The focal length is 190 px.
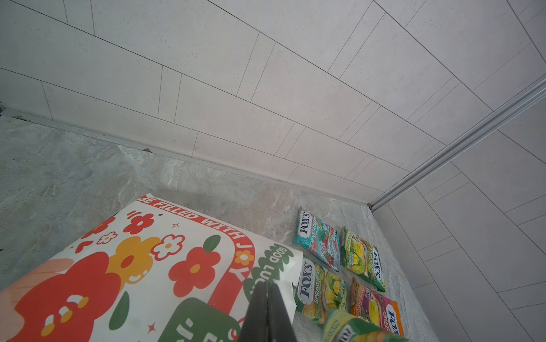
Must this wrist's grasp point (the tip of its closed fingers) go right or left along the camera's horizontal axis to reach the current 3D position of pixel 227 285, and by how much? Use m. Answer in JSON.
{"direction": "left", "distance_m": 0.032}

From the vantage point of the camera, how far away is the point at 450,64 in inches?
18.02

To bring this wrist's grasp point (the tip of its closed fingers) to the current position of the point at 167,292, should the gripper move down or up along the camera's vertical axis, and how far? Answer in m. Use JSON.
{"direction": "down", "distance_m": 0.038}

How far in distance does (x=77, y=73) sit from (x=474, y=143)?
1082 mm

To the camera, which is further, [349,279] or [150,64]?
[349,279]

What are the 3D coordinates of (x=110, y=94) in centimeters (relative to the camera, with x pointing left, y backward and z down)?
(33.1, -41.2, -17.9)

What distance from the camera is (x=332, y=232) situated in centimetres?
61.2

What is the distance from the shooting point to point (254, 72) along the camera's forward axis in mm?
416

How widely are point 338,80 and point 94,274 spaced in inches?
20.96

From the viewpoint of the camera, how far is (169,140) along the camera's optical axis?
1.675 feet

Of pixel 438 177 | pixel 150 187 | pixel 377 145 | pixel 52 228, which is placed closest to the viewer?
pixel 52 228

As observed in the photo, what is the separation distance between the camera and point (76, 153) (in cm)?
39.6

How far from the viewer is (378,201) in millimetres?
845

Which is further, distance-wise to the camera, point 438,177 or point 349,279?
point 438,177

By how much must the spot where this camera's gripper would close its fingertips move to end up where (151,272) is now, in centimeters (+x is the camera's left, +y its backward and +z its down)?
(10.5, -8.5, 2.7)

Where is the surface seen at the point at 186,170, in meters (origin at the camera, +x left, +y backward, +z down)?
(0.203, -0.496, -0.028)

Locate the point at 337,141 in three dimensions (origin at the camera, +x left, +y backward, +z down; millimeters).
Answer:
(-227, -587, -117)

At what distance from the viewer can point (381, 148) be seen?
2.071 ft

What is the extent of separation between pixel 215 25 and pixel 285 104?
8.30 inches

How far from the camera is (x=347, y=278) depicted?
0.536 metres

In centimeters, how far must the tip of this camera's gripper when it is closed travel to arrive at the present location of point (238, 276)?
9.3

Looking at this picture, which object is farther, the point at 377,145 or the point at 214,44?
the point at 377,145

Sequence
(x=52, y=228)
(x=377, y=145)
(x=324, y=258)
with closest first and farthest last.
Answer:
1. (x=52, y=228)
2. (x=324, y=258)
3. (x=377, y=145)

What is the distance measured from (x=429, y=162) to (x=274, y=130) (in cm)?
61.1

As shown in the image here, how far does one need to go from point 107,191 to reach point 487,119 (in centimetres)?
104.1

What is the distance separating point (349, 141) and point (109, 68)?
0.618 m

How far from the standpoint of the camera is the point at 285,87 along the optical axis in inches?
17.70
